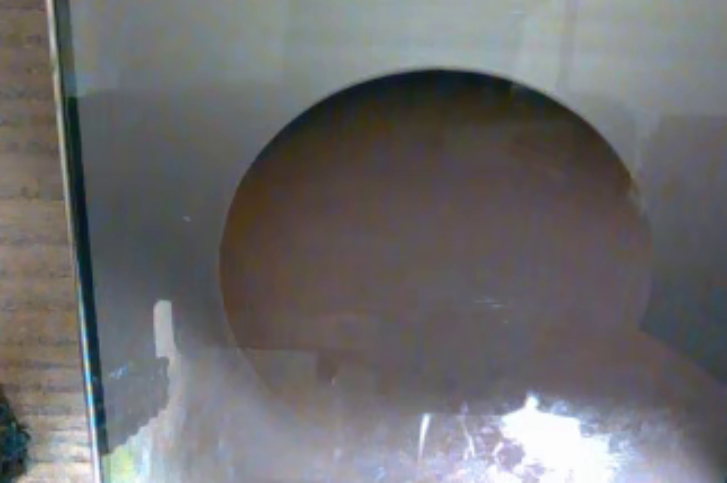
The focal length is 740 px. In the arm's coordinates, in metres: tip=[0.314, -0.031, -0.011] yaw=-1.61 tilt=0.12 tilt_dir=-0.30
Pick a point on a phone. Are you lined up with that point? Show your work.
Phone: pixel (466, 16)
Going straight down, the gripper lands at: (361, 441)
Error right in the image ~ 0.010 m
Error up in the image ~ 0.054 m
Image right, in the arm's axes = (cos(yaw), sin(yaw)) = (cos(-1.61), sin(-1.61)) = (-0.039, -0.999)
Image up, in the arm's axes = (-sin(yaw), cos(yaw)) = (0.999, -0.039)
Move = error right * image right + error up * image up = 0.010 * (-0.039, -0.999) + 0.054 * (0.999, -0.039) = (0.054, -0.012) m
Target = tip + move = (0.314, -0.031) + (0.054, -0.012) = (0.368, -0.043) m
Length of the move = sqrt(0.054**2 + (-0.012)**2) = 0.055 m
Lined up (within 0.02 m)? 0.055 >= 0.02, so no
